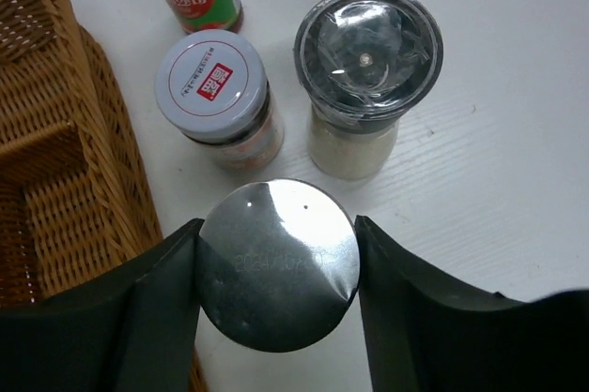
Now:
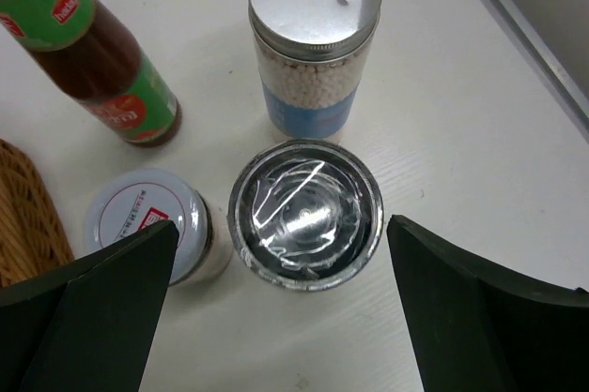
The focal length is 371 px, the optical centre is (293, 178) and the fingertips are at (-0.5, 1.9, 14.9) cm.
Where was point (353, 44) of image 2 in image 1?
out of view
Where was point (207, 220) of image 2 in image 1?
[266, 89]
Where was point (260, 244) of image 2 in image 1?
[322, 73]
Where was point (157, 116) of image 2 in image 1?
[222, 7]
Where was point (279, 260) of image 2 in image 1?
[339, 87]
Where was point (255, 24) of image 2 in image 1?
out of view
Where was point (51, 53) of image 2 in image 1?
out of view
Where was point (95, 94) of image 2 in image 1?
out of view
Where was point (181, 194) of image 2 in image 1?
[246, 53]
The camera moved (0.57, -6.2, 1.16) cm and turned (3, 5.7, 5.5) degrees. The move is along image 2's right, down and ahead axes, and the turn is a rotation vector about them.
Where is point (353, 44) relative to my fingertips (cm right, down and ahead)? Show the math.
In image 1: out of view, so can't triangulate
Depth ≈ 15.7 cm
Right of the camera = (x - centre x) × depth / focal length = (353 - 293) × 15.7 / 371 = 2.5 cm
Down from the camera = (y - centre y) × depth / focal length = (44 - 178) × 15.7 / 371 = -5.7 cm
From the fingertips = (right, down, depth) - fingertips = (2.5, -5.7, 15.7) - (-0.5, 1.9, 14.9) = (3.0, -7.6, 0.8) cm
Between the fingers? no
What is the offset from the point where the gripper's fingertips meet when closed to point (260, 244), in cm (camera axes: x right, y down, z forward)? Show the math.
In image 1: (322, 73)
Lens distortion: small
Without the rotation = (322, 73) rotated by (-3, -5.7, -5.5) degrees = (276, 93)
Disparity in y = 93 - 244 = -151 px
Pixels from centre = 93 - 178 = -85 px
Depth = (focal length × move down - pixels from centre × move ahead) / disparity = (371 × (-6.2) - (-85) × 1.16) / (-151) = (-2300.2 - (-98.6)) / (-151) = -2201.6 / (-151) = 14.6 cm
Right of the camera = (x - centre x) × depth / focal length = (260 - 293) × 14.6 / 371 = -1.3 cm
Down from the camera = (y - centre y) × depth / focal length = (244 - 178) × 14.6 / 371 = 2.6 cm
From the fingertips = (right, down, depth) - fingertips = (-1.3, 2.6, 14.6) - (-0.5, 1.9, 14.9) = (-0.8, 0.7, -0.3) cm
Between the fingers? yes
